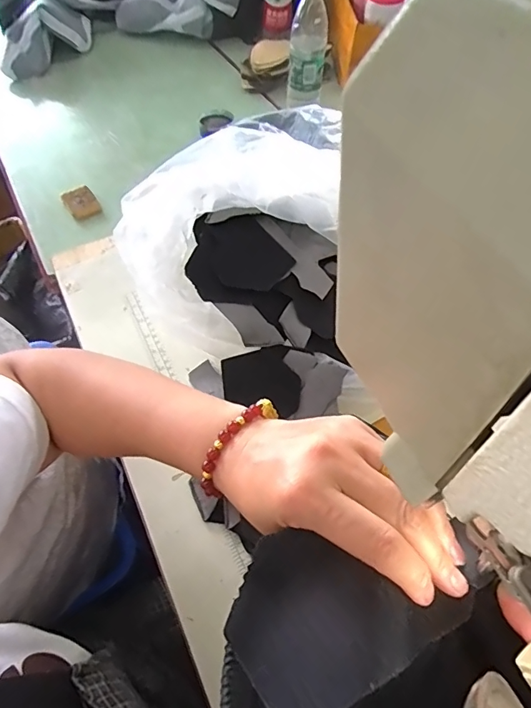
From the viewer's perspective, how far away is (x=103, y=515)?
1.867 feet

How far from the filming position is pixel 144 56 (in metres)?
0.997

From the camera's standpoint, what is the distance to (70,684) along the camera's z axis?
257 mm

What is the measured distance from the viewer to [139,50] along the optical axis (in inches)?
39.64

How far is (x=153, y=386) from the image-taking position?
0.330 metres

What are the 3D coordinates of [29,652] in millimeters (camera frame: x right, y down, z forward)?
(-142, 180, 275)

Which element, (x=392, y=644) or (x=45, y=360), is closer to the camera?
(x=392, y=644)

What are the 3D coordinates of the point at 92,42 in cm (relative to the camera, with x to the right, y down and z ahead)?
(-40.6, -73.0, 106.9)

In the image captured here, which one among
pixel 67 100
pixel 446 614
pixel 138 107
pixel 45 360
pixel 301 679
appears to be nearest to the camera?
pixel 301 679

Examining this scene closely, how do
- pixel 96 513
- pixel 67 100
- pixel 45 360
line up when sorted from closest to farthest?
pixel 45 360 < pixel 96 513 < pixel 67 100

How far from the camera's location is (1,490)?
29.3 cm

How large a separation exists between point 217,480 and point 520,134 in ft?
0.809

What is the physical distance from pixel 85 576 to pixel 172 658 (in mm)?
145

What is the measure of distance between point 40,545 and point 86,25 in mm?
1137

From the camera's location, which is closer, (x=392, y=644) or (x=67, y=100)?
(x=392, y=644)

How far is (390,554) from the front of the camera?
196 millimetres

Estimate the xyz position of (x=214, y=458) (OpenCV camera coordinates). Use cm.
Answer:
(-3.1, 6.3, 27.6)

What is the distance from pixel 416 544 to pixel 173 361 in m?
0.359

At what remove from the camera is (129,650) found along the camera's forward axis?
49.7cm

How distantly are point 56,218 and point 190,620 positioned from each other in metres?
0.630

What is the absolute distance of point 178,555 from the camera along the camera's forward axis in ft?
1.335

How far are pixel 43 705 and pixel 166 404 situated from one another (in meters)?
0.173
